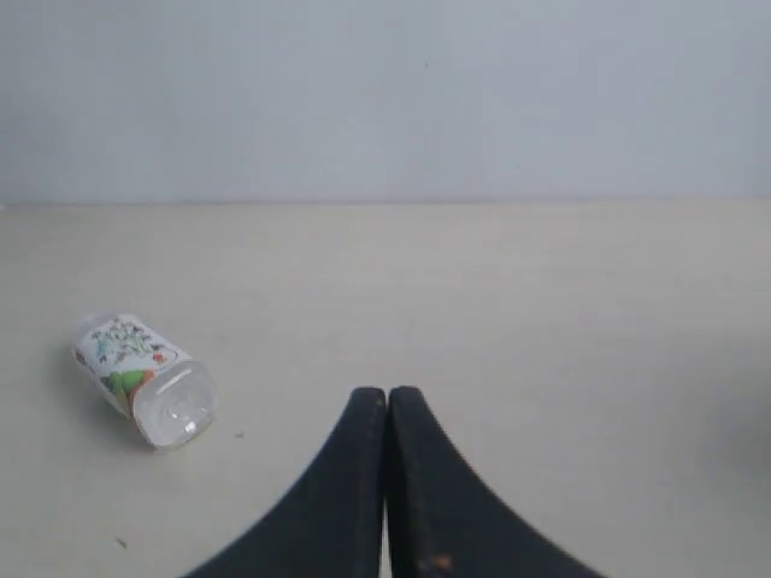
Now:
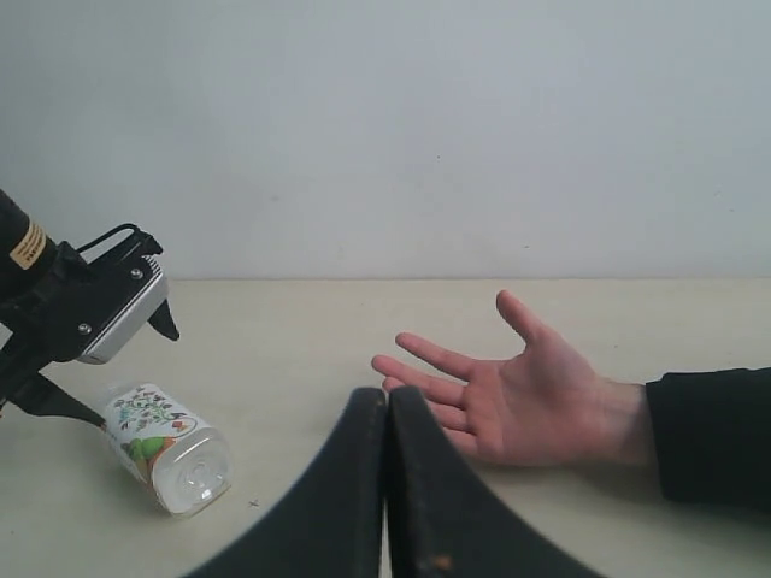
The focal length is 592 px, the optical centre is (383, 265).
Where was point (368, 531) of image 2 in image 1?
on the gripper
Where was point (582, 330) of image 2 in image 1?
[574, 262]
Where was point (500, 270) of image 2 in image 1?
[491, 199]
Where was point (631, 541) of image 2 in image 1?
[620, 474]
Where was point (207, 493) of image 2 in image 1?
[191, 425]
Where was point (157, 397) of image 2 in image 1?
[135, 329]
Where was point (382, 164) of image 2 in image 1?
[370, 83]
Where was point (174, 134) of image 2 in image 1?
[143, 45]
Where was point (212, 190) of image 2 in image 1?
[187, 109]
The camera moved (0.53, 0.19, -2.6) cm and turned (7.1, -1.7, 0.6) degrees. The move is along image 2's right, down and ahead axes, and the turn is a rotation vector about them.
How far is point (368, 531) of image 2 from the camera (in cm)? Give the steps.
In image 1: it moves with the camera, so can't triangulate
Estimated depth ≈ 7.0 cm
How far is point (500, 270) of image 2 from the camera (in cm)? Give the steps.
In image 1: (491, 199)
Lens distortion: small
Corrected for the turn = (491, 199) rotated by (-7.1, 1.7, -0.6) degrees = (508, 271)
Shift in x = 508 − 500 = 8 px, too small to triangulate
Estimated depth ≈ 75.7 cm
